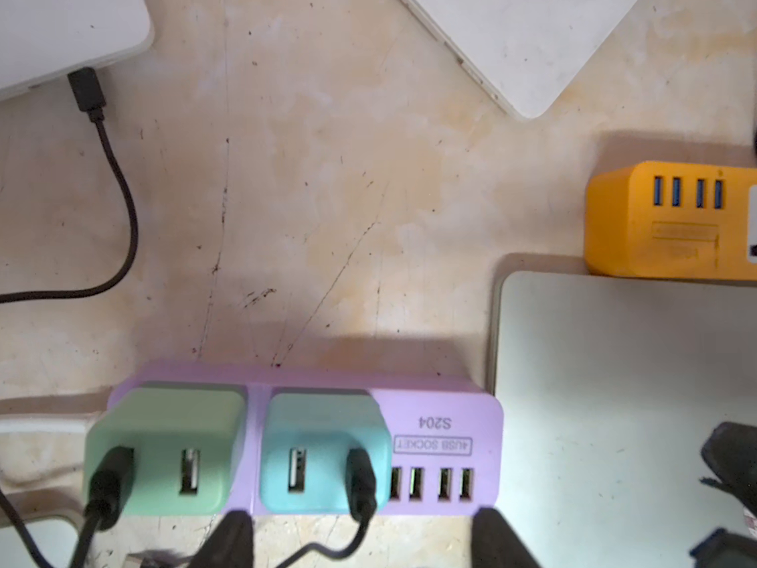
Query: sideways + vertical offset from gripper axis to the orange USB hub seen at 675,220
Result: right 14.3 cm, up 1.8 cm
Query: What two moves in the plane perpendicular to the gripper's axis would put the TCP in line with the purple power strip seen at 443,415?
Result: right 3.6 cm, down 4.4 cm
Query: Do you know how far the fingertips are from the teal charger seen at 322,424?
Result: 4.4 cm
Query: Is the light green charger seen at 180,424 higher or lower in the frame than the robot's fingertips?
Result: higher
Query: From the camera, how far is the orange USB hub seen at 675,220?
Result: 20.3 cm
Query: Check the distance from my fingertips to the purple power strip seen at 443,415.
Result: 9.9 cm
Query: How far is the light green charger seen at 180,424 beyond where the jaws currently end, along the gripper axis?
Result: 3.6 cm
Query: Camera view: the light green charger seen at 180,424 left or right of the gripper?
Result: left
